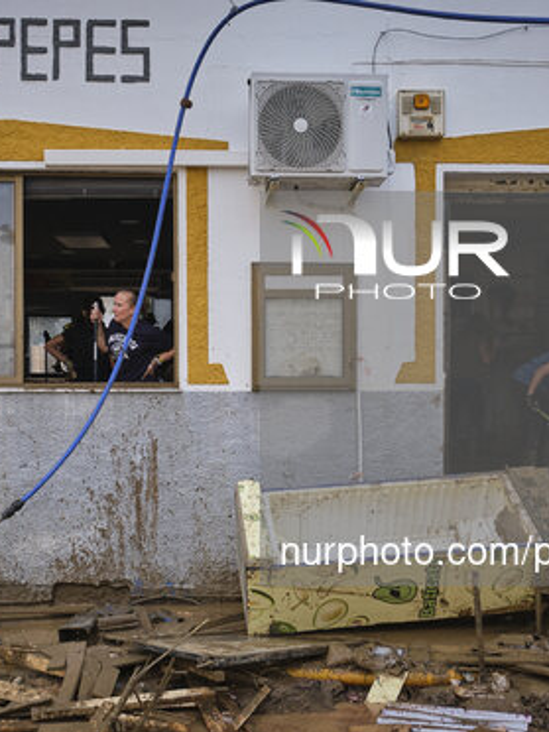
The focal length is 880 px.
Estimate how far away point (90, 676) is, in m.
4.766
